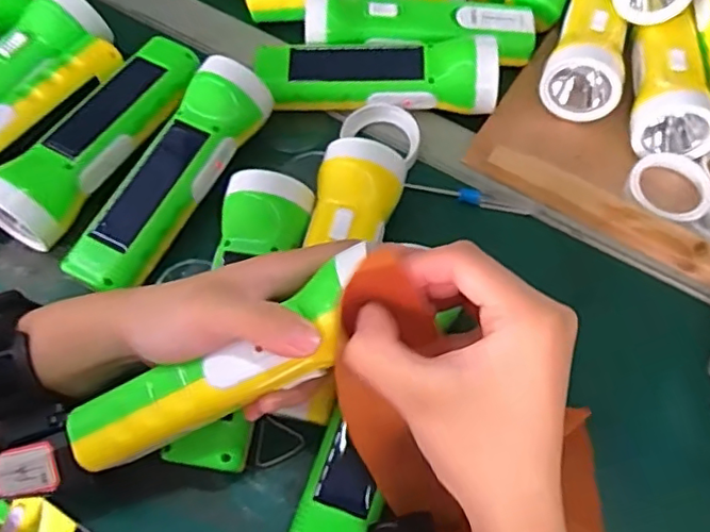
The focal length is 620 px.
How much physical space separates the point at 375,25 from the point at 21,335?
30.6 centimetres

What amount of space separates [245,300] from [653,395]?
0.840 ft

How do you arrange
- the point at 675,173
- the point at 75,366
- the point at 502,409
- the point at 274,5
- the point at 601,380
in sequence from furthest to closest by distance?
the point at 274,5 → the point at 675,173 → the point at 601,380 → the point at 75,366 → the point at 502,409

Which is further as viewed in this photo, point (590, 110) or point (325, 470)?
point (590, 110)

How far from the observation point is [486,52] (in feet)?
1.382

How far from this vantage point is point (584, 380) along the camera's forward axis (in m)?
0.377

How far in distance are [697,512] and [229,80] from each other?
393 mm

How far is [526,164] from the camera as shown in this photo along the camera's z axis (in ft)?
1.327

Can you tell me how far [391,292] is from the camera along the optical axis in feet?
0.825

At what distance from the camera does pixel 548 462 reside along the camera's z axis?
224 mm

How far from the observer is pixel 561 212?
40.0 centimetres

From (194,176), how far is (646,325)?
0.976 feet

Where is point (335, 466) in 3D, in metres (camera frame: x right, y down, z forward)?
(-0.009, 0.100, 0.311)

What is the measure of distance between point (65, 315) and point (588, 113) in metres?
0.354

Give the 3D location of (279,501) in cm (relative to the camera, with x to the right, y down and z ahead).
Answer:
(-4.1, 12.9, 34.2)

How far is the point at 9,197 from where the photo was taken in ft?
1.257

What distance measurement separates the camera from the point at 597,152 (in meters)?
0.433

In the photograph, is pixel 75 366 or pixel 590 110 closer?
pixel 75 366

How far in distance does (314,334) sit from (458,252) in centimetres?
7.0

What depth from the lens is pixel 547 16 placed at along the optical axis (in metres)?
0.471

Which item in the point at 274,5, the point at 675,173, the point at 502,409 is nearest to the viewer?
the point at 502,409

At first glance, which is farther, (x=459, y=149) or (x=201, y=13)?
(x=201, y=13)

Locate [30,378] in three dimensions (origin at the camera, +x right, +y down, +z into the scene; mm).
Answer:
(-156, 54, 311)
